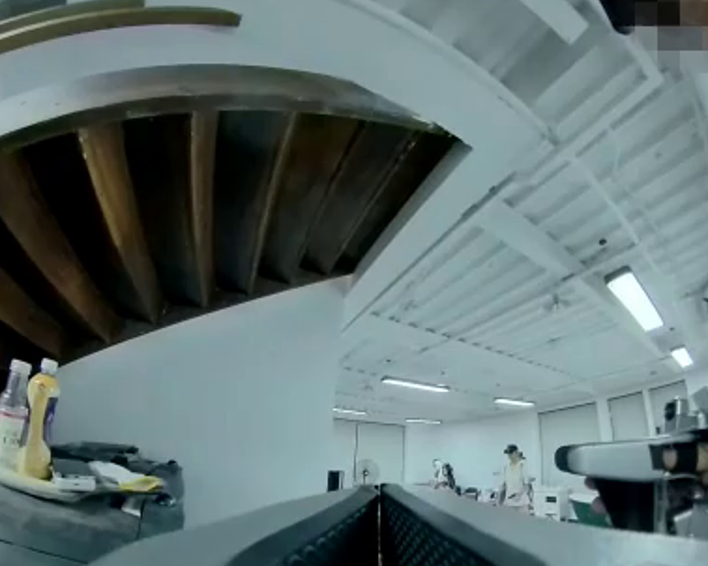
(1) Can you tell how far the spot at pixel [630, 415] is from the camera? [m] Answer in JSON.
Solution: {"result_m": 3.39}
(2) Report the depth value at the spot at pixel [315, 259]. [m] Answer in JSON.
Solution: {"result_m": 1.91}
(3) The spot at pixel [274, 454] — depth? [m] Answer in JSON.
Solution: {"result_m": 1.43}
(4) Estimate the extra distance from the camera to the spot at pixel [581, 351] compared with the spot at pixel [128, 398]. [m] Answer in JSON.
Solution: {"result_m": 1.78}
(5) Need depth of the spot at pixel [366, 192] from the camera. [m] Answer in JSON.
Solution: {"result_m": 1.42}
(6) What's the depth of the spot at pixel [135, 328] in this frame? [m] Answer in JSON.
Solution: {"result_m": 1.36}
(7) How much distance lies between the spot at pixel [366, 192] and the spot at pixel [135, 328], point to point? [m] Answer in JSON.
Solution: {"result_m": 1.42}
